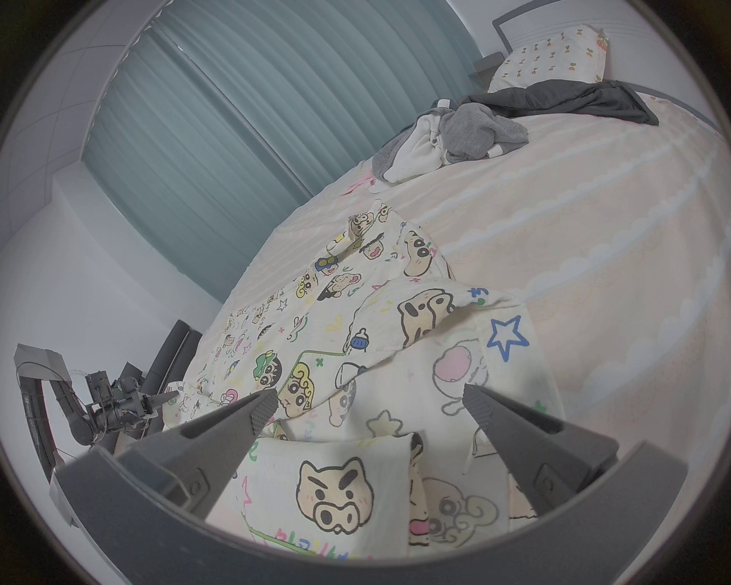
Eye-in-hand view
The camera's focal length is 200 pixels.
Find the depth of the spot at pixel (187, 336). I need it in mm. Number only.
1508
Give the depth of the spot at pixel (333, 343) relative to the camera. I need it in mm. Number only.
180
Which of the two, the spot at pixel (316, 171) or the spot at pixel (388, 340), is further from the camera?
spot at pixel (316, 171)
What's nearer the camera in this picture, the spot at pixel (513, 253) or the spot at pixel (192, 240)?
spot at pixel (513, 253)
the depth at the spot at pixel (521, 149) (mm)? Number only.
213
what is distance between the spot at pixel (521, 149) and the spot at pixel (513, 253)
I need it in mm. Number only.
241
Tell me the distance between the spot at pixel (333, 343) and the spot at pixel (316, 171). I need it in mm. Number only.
1475
